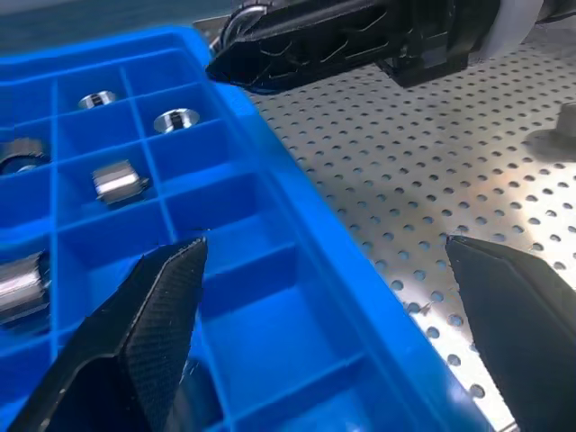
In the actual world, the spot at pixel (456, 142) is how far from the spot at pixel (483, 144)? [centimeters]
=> 2.3 cm
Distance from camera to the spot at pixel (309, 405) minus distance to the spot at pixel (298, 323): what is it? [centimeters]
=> -3.4 cm
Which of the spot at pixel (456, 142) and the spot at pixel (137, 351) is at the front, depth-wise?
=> The spot at pixel (137, 351)
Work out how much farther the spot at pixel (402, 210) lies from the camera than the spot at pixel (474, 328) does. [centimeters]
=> 15.2 cm
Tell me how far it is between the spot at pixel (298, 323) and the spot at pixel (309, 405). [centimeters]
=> 4.0 cm
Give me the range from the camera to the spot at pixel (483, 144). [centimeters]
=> 28.8 cm
